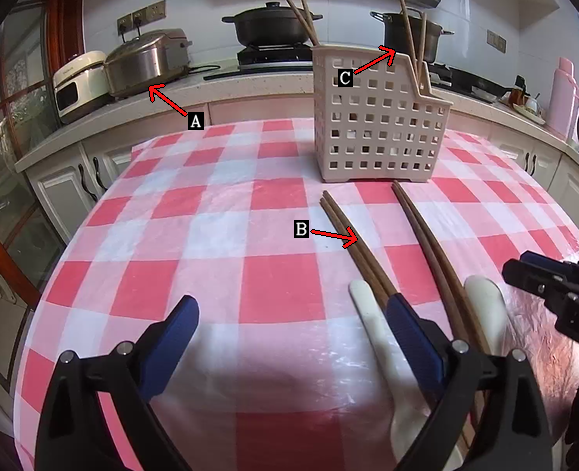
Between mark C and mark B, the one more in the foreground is mark B.
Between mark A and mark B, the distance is 74 centimetres.
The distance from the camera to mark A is 54 centimetres.
